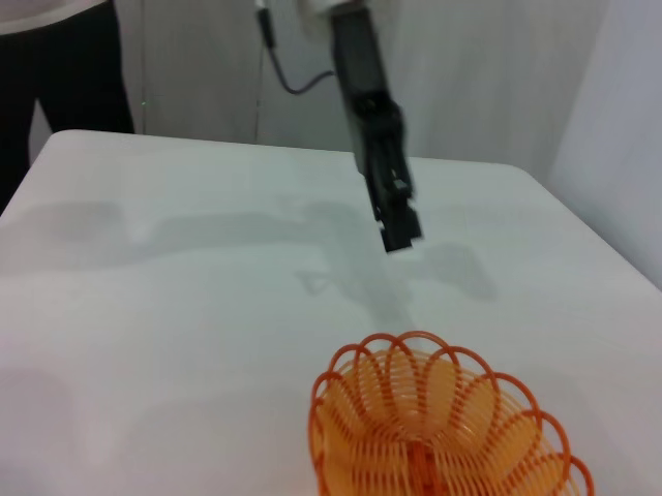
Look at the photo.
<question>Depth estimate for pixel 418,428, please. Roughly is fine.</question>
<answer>38 cm</answer>
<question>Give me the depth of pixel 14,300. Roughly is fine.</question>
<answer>45 cm</answer>
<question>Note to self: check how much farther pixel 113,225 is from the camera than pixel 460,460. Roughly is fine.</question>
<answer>20 cm</answer>
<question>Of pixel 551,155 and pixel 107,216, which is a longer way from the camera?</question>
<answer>pixel 551,155</answer>
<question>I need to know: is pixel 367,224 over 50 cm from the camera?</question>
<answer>yes</answer>
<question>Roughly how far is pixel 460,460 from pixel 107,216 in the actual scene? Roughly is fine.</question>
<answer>38 cm</answer>
